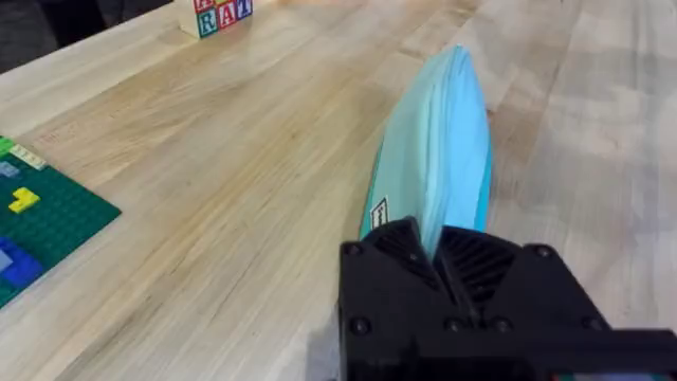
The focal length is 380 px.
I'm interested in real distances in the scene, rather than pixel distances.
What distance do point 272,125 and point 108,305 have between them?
19.1 cm

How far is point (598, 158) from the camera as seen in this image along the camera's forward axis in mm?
364

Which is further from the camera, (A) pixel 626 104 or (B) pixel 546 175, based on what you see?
(A) pixel 626 104

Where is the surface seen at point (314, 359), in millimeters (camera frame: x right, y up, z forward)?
(-12, -94, 221)

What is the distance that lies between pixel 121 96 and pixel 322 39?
22.8 cm

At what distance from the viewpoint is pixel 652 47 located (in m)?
0.522

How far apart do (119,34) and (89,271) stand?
0.961ft

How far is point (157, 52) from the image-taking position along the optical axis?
0.401m

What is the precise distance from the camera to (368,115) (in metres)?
0.370

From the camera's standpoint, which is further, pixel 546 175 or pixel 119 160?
pixel 546 175

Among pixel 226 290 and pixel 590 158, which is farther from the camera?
pixel 590 158

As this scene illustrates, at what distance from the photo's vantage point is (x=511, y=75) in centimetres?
44.4

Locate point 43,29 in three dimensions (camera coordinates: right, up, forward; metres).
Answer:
(-1.470, 0.834, 1.941)

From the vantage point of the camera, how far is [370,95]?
39.2cm

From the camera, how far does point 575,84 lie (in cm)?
44.6

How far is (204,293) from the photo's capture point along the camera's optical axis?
23.9cm

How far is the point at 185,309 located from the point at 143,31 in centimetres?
33.9
